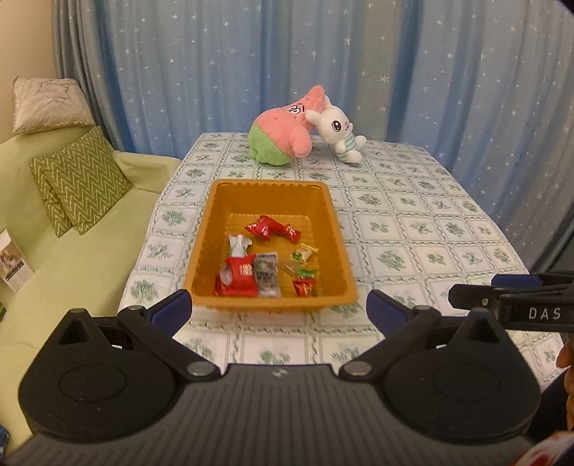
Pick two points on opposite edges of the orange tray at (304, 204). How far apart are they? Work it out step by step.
Actual size ~ 21.3 cm
Edges: (194, 244), (343, 246)
Size in pixels = sqrt((343 - 194)**2 + (246 - 244)**2) = 149 px
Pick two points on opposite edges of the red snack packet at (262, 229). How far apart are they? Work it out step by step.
Actual size ~ 4.2 cm
Edges: (258, 237), (270, 217)
Size in pixels = sqrt((270 - 258)**2 + (237 - 217)**2) = 23 px
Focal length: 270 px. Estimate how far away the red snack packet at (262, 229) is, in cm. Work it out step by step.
Depth = focal length * actual size / size in pixels = 270 * 4.2 / 23 = 49.3 cm
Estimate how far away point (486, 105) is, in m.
0.702
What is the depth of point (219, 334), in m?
0.330
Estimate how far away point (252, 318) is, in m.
0.353
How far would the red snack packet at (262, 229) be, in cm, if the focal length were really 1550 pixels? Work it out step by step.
Depth = focal length * actual size / size in pixels = 1550 * 4.2 / 23 = 283.0 cm
